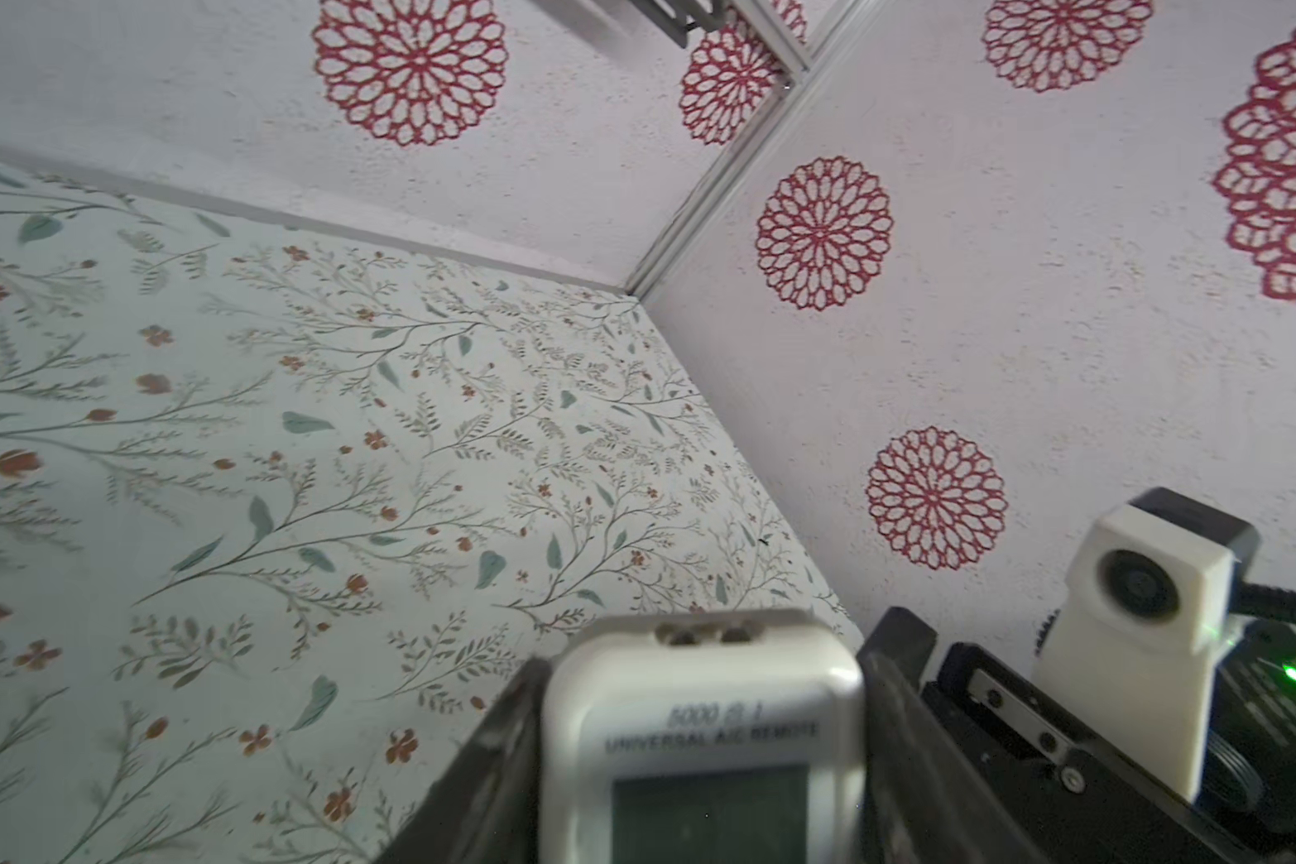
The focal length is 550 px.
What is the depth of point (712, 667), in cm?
8.1
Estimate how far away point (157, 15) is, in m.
0.400
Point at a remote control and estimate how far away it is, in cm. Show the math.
Position in the image: (701, 748)
Edge pixels: (540, 741), (863, 741)
Span in the image = 863 - 540 = 323 px
Actual span ~ 4.7 cm
Distance = focal length * actual span / span in the image = 550 * 4.7 / 323 = 8.0 cm
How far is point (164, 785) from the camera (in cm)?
24.2
